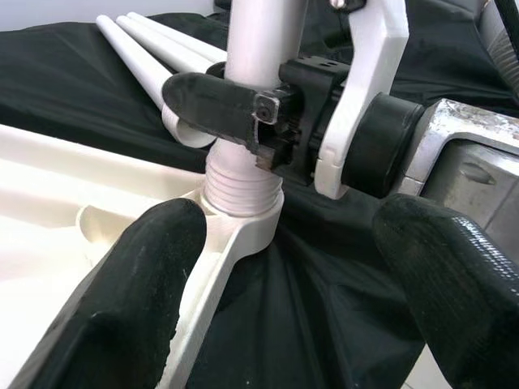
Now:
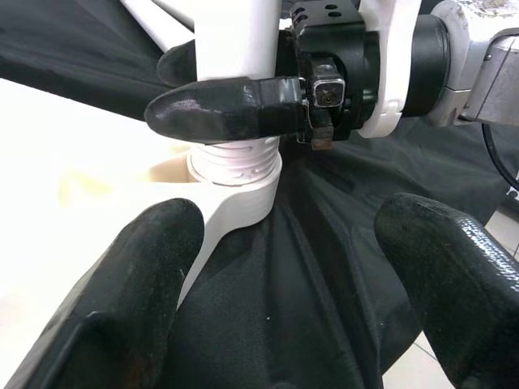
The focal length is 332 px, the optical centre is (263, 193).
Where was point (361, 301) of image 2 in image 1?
[338, 361]
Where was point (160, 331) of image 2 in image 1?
on the gripper
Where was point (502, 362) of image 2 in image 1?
on the gripper
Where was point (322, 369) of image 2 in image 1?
out of view
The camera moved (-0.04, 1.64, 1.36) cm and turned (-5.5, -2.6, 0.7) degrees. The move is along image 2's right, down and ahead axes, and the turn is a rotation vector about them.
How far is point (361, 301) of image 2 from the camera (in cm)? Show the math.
Match in image 1: (338, 361)
Lens distortion: small
Without the rotation = (338, 361) rotated by (5.5, 2.6, -0.7) degrees = (352, 323)
Shift in y = 323 - 301 = 22 px
Pixels from centre = 323 - 193 = 130 px
Depth = (focal length * move down - pixels from centre * move ahead) / shift = (332 * 1.64 - 130 * 1.36) / 22 = (544.48 - 176.8) / 22 = 367.68 / 22 = 16.7 cm
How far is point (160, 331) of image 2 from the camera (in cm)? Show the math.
Match in image 1: it moves with the camera, so can't triangulate
Depth ~ 6.5 cm
